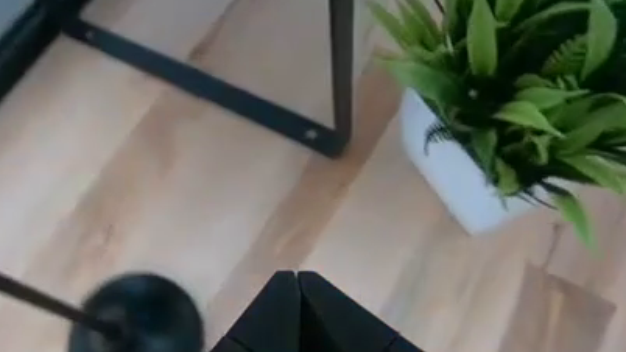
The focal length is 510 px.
the depth at the spot at [240, 66]? Reply in plain English.
=> The range from the camera to the spot at [240, 66] is 0.327 m.
How far does the spot at [290, 64] lie from the point of view of this shot? Reply in plain English.
=> The range from the camera to the spot at [290, 64] is 0.326 m.
Now find how far the spot at [240, 66] is from the spot at [290, 64]. Reply in plain English.
=> The spot at [290, 64] and the spot at [240, 66] sit about 0.032 m from each other.
the depth at the spot at [443, 91]? Reply in plain English.
=> The spot at [443, 91] sits 0.175 m from the camera.
The spot at [53, 270] or the spot at [84, 348]: which one is nearer the camera? Reply in plain English.
=> Of the spot at [53, 270] and the spot at [84, 348], the shallower in depth is the spot at [84, 348].
Checking: how far is the spot at [53, 270] from the spot at [84, 348]? Reply in plain English.
=> Straight-line distance, the spot at [53, 270] to the spot at [84, 348]: 0.066 m.
Tell me the distance between the spot at [522, 298] and the spot at [578, 256]. Reply in plain English.
=> The spot at [522, 298] and the spot at [578, 256] are 0.036 m apart.
The spot at [522, 298] is how far from the camera? Reply in plain English.
=> The distance between the lens and the spot at [522, 298] is 0.254 m.
